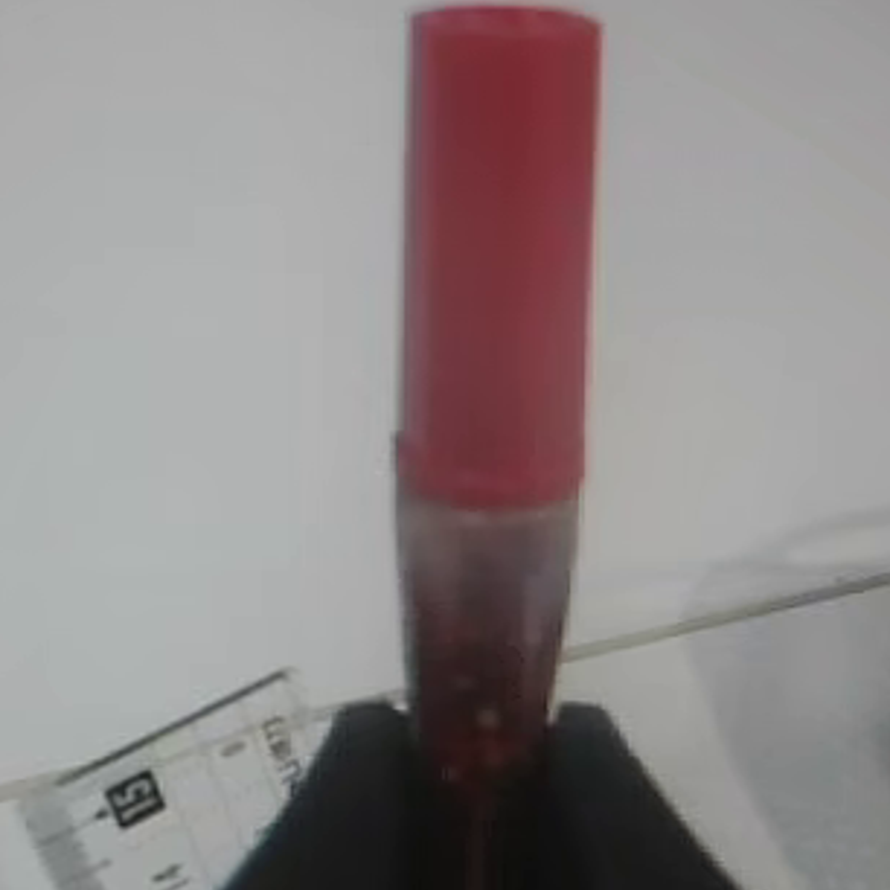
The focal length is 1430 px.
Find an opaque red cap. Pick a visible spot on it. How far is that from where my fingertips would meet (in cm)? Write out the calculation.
Where the fingertips would meet: at (472, 806), depth ≈ 12.0 cm
Opaque red cap: at (507, 77), depth ≈ 8.9 cm
Forward = object depth - fingertip depth = 8.9 - 12.0 = -3.1 cm
Right of the fingertips ≈ 0.2 cm
Down from the fingertips ≈ -5.4 cm
Total distance = sqrt(forward^2 + right^2 + down^2) = sqrt((-3.1)^2 + 0.2^2 + (-5.4)^2) = 6.2 cm
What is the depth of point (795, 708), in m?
0.355
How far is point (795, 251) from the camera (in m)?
0.549
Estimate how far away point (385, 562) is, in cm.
38.3
